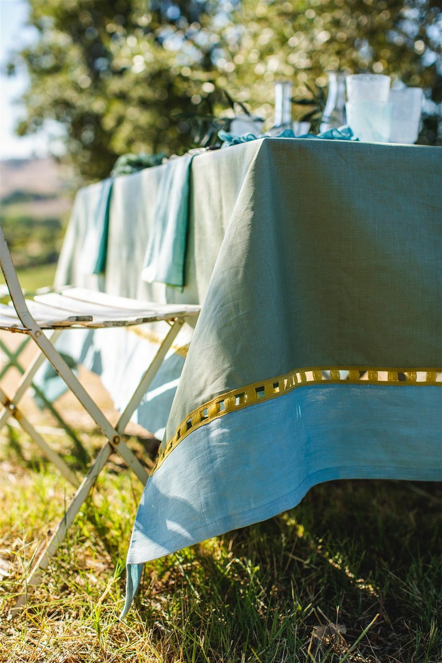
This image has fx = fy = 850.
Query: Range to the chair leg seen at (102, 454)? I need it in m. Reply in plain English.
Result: Maybe 1.47m.
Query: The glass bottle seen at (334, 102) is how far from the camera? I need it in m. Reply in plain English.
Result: About 1.70m.
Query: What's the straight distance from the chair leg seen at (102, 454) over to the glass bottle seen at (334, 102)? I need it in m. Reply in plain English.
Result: Best guess: 0.83m.
